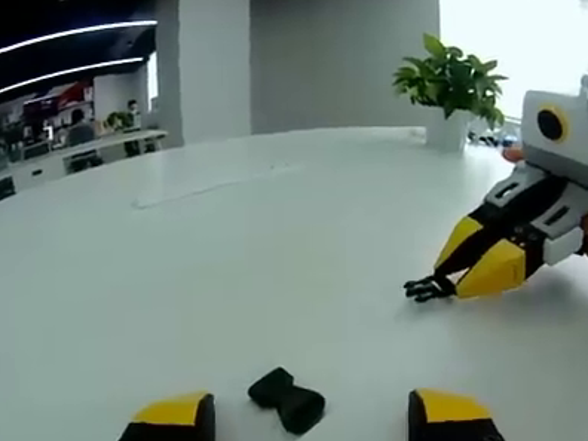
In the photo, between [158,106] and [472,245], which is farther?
[158,106]

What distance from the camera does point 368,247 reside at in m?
0.266

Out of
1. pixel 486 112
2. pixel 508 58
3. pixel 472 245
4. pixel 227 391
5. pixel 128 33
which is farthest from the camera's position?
pixel 128 33

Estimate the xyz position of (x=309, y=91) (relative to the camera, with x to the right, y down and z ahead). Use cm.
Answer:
(15.2, -132.9, 304.1)

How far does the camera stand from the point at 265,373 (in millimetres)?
141

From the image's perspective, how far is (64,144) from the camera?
3319 mm

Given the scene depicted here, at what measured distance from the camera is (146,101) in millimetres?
4948

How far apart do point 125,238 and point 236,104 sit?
108.42 inches

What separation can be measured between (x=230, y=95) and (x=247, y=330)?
288.7 centimetres

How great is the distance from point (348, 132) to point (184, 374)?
44.54 inches

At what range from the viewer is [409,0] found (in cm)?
196.8

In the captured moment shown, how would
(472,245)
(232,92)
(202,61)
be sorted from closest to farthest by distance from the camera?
(472,245) → (202,61) → (232,92)

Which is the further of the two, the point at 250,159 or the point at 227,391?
the point at 250,159

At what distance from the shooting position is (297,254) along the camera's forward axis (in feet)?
0.848

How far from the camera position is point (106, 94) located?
4.757m

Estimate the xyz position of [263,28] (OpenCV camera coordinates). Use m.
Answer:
(-0.372, -2.304, 3.260)

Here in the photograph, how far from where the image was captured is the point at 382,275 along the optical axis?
0.734 ft

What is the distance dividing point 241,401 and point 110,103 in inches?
247.48

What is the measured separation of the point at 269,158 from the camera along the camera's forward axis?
671 millimetres

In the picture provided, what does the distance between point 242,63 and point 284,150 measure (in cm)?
237.1

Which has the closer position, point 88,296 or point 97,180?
point 88,296

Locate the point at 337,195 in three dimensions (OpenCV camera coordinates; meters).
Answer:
(0.057, -0.033, 0.410)

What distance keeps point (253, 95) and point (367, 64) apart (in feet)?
5.619
